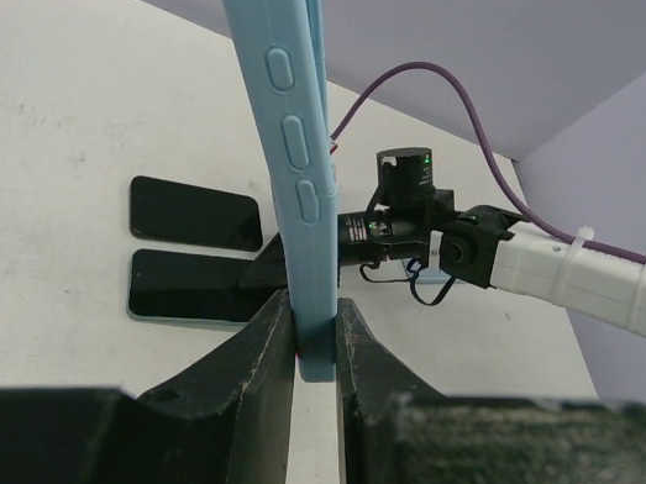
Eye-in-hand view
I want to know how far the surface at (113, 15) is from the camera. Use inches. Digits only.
23.8
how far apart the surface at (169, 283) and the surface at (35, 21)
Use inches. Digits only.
13.2
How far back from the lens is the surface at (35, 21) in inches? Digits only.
21.2
